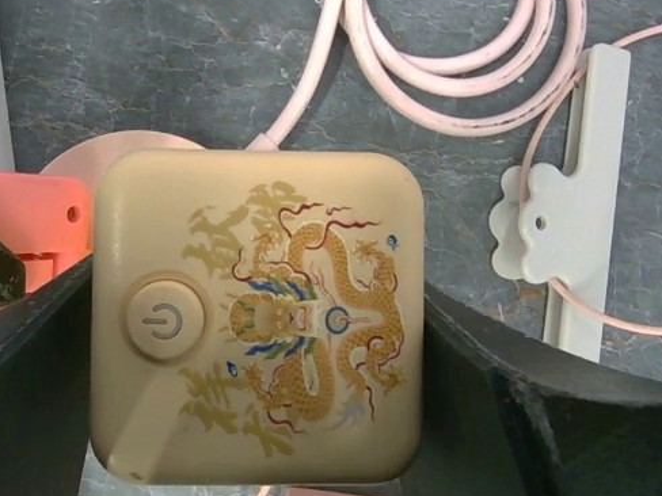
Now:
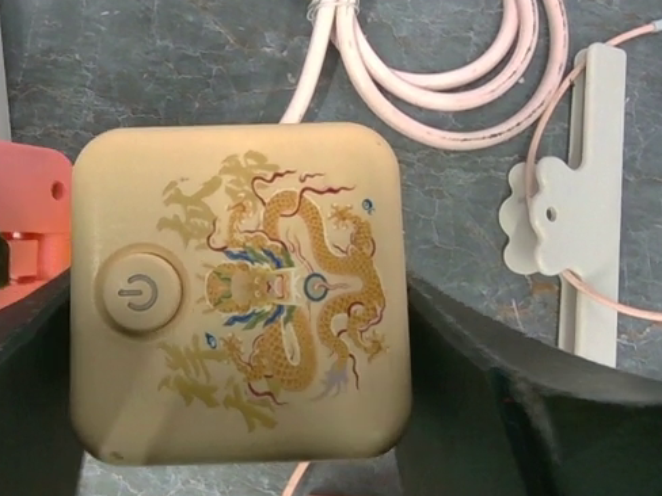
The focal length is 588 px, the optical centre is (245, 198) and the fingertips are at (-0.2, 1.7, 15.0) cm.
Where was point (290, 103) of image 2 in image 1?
[290, 100]
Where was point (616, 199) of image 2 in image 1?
[609, 208]
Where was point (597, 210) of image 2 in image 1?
[588, 219]
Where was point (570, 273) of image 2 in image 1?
[557, 281]
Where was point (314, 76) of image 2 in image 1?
[318, 70]
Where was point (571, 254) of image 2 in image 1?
[558, 263]
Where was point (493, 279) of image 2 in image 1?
[480, 283]
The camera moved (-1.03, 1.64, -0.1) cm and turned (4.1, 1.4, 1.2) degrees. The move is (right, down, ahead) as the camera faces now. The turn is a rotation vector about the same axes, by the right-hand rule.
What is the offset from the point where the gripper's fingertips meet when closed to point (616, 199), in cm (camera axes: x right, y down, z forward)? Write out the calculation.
In image 1: (609, 208)
Lens distortion: small
Corrected for the turn = (609, 208) rotated by (-4.1, -1.4, -1.2) degrees = (591, 242)
Shift in y = 242 - 199 = 43 px
Pixels from centre = 242 - 198 = 44 px
Depth = (focal length · move down - pixels from centre · move ahead) / shift = (588 · 1.64 - 44 · (-0.1)) / 43 = (964.32 - (-4.4)) / 43 = 968.72 / 43 = 22.5 cm
Right of the camera = (x - centre x) · depth / focal length = (616 - 245) · 22.5 / 588 = 14.2 cm
Down from the camera = (y - centre y) · depth / focal length = (199 - 198) · 22.5 / 588 = 0.0 cm
Offset = (right, down, depth) - fingertips = (14.2, 0.0, 22.5) - (-0.2, 1.7, 15.0) = (14.4, -1.7, 7.5) cm
Between the fingers? no
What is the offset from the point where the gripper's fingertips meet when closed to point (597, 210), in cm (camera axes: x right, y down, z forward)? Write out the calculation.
In image 1: (588, 219)
Lens distortion: small
Corrected for the turn = (588, 219) rotated by (-4.1, -1.4, -1.2) degrees = (571, 254)
Shift in y = 254 - 210 = 44 px
Pixels from centre = 254 - 198 = 56 px
Depth = (focal length · move down - pixels from centre · move ahead) / shift = (588 · 1.64 - 56 · (-0.1)) / 44 = (964.32 - (-5.6)) / 44 = 969.92 / 44 = 22.0 cm
Right of the camera = (x - centre x) · depth / focal length = (597 - 245) · 22.0 / 588 = 13.2 cm
Down from the camera = (y - centre y) · depth / focal length = (210 - 198) · 22.0 / 588 = 0.4 cm
Offset = (right, down, depth) - fingertips = (13.2, 0.4, 22.0) - (-0.2, 1.7, 15.0) = (13.4, -1.3, 7.0) cm
Between the fingers? no
